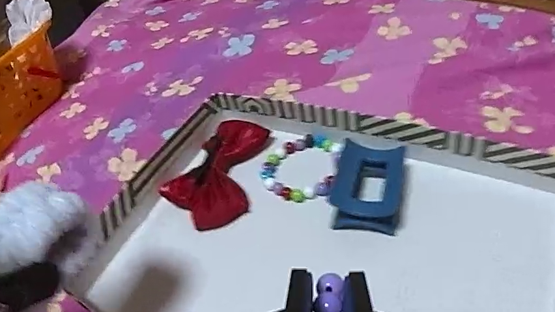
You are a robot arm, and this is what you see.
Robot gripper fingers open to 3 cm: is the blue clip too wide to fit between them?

Yes

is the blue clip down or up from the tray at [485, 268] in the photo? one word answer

Up

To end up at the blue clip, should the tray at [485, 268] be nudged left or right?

Left

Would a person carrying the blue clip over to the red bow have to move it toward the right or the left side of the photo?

Left

